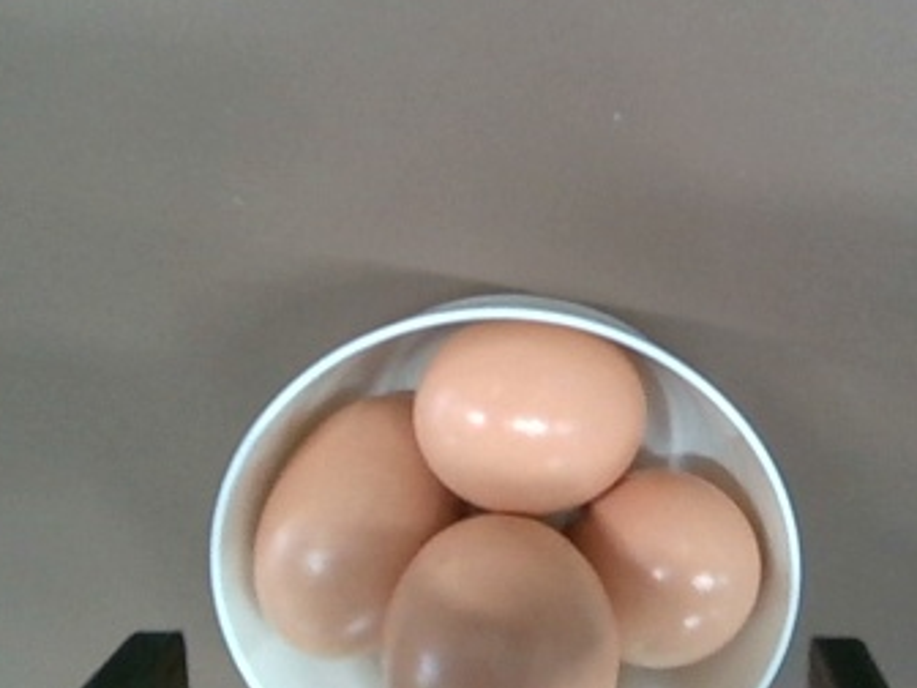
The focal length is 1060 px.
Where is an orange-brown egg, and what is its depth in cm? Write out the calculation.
Pixel: (670, 544)
Opposite edges: (635, 473), (713, 650)
Size in pixels = √((713 − 635)² + (650 − 473)²) = 193 px
Physical size ≈ 3.9 cm
Depth = focal length × physical size / size in pixels = 1060 × 3.9 / 193 = 21.4 cm
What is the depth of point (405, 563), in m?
0.213
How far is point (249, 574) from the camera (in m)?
0.219
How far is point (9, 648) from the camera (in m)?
0.273
